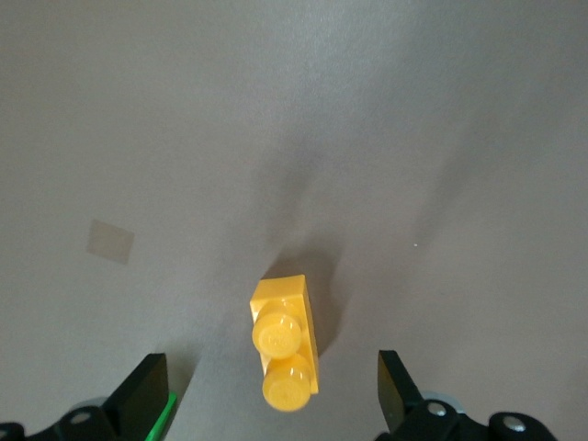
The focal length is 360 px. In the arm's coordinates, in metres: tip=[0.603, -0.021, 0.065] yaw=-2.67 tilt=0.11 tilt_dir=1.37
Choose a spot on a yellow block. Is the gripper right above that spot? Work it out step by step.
Yellow block: pixel (282, 334)
Where the gripper would land: (280, 335)
Gap right in the picture ≈ 0.000 m
Gap up in the picture ≈ 0.001 m
Picture right, in the arm's axes = (cos(yaw), sin(yaw)) = (cos(-2.67), sin(-2.67)) = (-0.891, -0.454)
Picture up, in the arm's axes = (-sin(yaw), cos(yaw)) = (0.454, -0.891)
Move = gap right × picture right + gap up × picture up = 0.000 × (-0.891, -0.454) + 0.001 × (0.454, -0.891) = (0.000, -0.001) m
Target = tip + move = (0.603, -0.021) + (0.000, -0.001) = (0.603, -0.022) m
Length of the move = √(0.000² + (-0.001)²) = 0.001 m
Lined up (within 0.02 m)? 0.001 < 0.02, so yes
